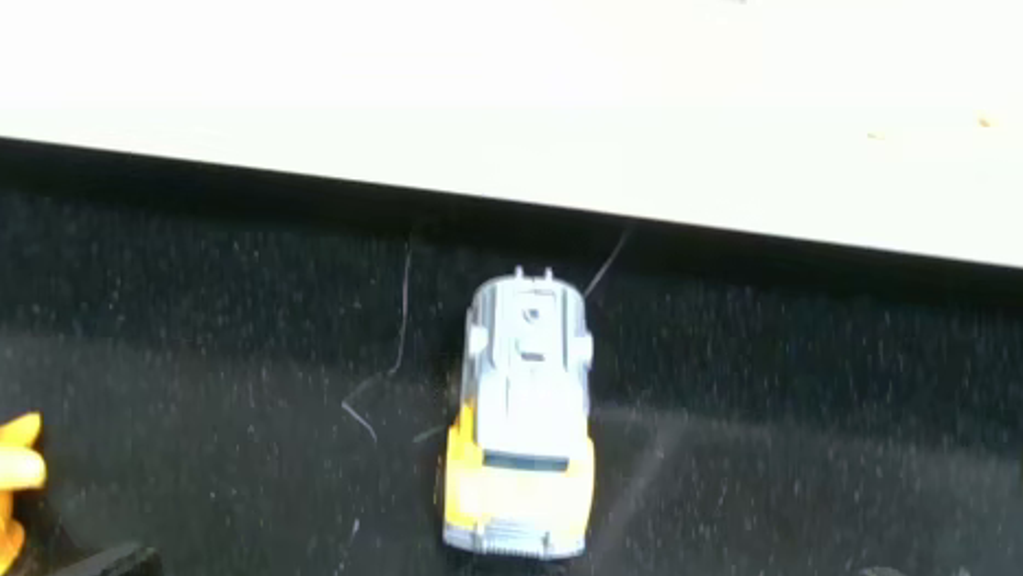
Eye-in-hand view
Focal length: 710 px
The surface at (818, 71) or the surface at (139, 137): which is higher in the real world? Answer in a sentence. The surface at (818, 71) is higher.
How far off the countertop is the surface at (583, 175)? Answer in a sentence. It's 89 mm up.
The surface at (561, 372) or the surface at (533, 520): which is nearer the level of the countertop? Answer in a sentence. The surface at (533, 520) is lower.
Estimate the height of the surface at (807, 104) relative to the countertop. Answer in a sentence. It's 106 mm up.
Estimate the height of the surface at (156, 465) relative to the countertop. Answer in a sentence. Its height is 0 mm.
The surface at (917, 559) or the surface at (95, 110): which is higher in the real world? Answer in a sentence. The surface at (95, 110) is higher.
